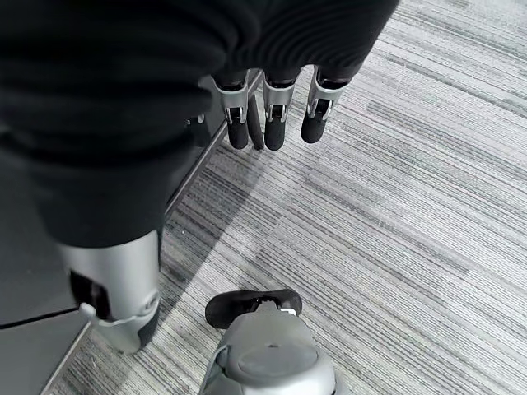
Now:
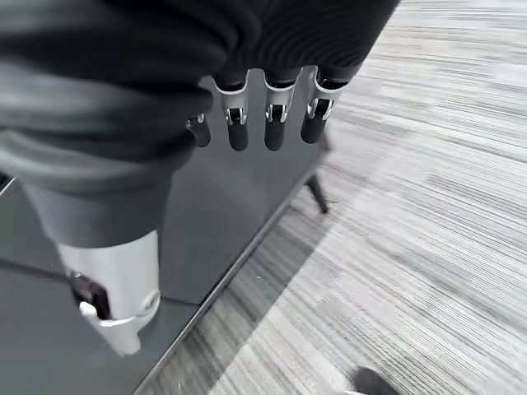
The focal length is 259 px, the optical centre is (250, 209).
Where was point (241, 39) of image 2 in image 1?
on the gripper
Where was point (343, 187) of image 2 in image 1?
hidden
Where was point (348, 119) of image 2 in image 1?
hidden
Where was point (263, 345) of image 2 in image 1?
[196, 308]
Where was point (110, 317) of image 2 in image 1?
on the gripper
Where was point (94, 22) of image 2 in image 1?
on the gripper
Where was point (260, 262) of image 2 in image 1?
[184, 214]
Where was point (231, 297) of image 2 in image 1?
hidden
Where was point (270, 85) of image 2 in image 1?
on the gripper
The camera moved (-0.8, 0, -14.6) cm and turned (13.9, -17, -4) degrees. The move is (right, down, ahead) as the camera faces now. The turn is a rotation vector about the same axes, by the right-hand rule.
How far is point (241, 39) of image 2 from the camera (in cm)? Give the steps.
In image 1: it moves with the camera, so can't triangulate
Depth ≈ 6.1 cm
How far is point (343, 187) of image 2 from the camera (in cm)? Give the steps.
In image 1: hidden, so can't triangulate
Depth ≈ 76.7 cm
